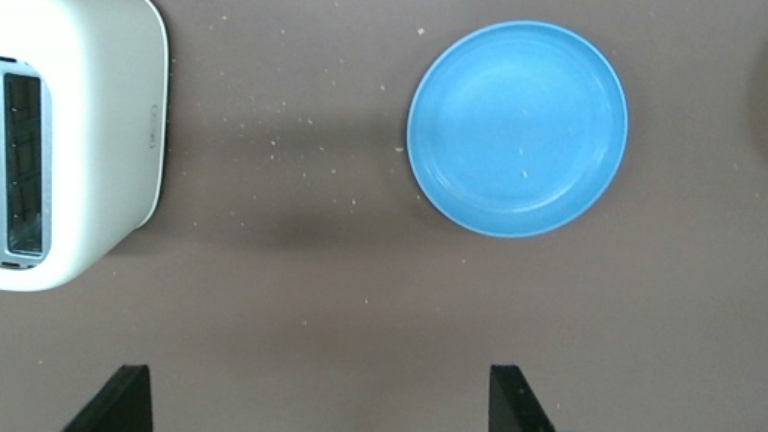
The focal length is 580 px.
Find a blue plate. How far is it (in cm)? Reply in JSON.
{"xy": [518, 129], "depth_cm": 53.3}
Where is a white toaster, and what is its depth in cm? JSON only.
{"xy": [27, 147], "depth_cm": 41.3}
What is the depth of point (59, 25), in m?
0.368
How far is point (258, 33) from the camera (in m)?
0.523
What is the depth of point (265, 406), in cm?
61.7
